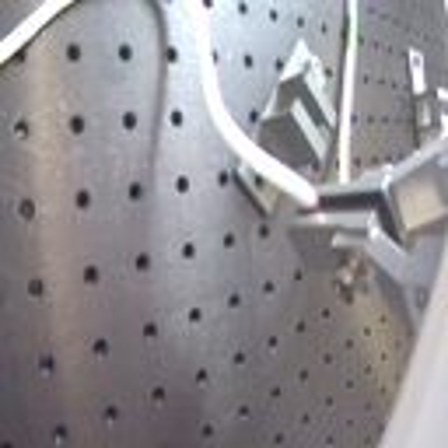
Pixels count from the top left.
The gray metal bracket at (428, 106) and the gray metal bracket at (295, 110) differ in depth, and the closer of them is the gray metal bracket at (295, 110).
